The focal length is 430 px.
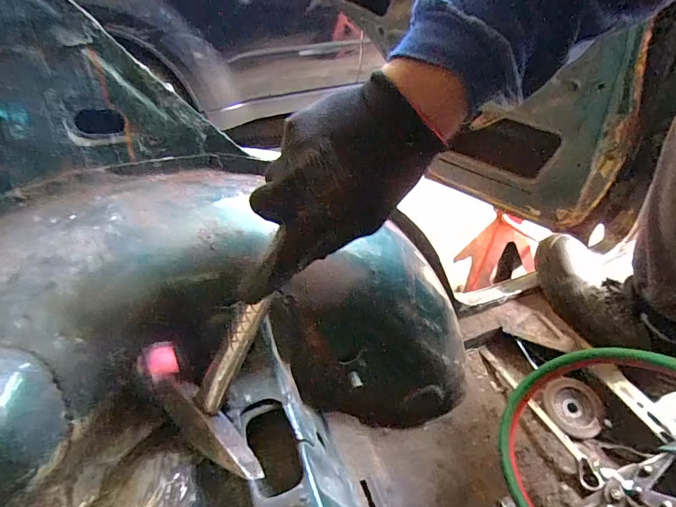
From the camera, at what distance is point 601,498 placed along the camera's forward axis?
0.546m

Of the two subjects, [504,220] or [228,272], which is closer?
[228,272]

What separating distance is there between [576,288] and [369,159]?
0.591m

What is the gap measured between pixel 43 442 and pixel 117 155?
219mm

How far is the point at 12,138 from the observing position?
0.342m

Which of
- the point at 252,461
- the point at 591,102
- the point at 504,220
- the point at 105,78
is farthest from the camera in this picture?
the point at 504,220

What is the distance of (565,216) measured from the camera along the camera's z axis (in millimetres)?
862

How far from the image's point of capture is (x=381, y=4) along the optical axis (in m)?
0.952

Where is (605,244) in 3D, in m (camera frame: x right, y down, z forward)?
(0.561, -0.020, 0.863)

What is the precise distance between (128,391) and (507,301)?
62.6 cm

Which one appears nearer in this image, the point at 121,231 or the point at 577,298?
the point at 121,231

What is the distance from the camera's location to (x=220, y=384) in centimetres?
33.6

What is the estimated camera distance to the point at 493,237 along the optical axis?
1.257 m

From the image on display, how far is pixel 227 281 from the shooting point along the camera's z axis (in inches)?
14.03

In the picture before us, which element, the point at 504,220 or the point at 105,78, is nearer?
the point at 105,78

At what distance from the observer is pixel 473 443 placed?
604mm

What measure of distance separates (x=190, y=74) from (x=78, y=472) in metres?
1.718

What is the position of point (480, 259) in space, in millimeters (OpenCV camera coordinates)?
(454, 15, 1337)

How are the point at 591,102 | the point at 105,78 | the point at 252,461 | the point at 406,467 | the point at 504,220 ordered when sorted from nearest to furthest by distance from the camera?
1. the point at 252,461
2. the point at 105,78
3. the point at 406,467
4. the point at 591,102
5. the point at 504,220

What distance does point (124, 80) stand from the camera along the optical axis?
0.346 metres

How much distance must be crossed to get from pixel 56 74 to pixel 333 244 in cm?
24.7

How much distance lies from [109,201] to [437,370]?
43.1 centimetres

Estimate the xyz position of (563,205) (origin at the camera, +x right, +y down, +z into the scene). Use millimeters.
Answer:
(480, -104, 873)
